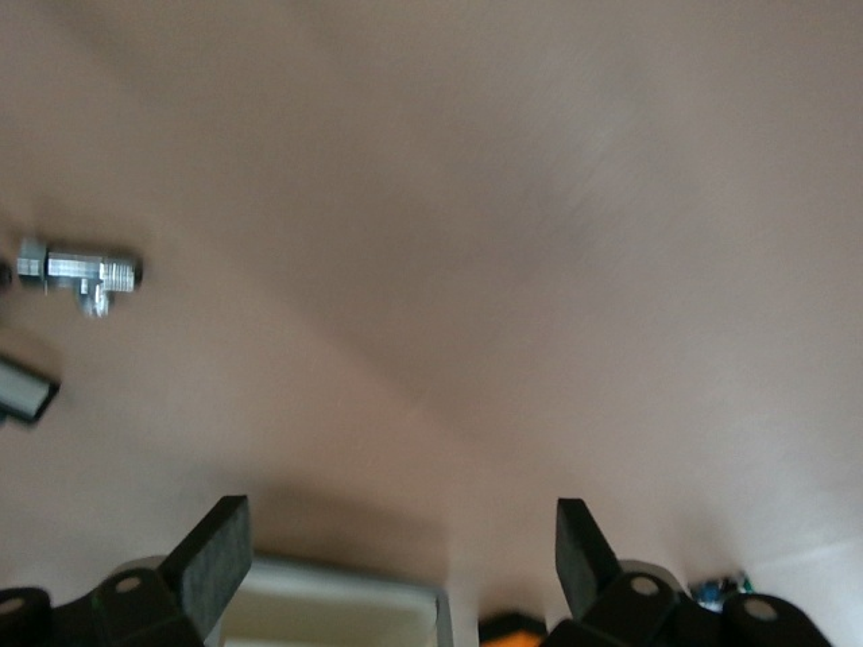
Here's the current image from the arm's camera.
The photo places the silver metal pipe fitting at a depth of 29 centimetres.
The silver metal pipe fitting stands 2 centimetres high.
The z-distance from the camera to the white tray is 57 centimetres.
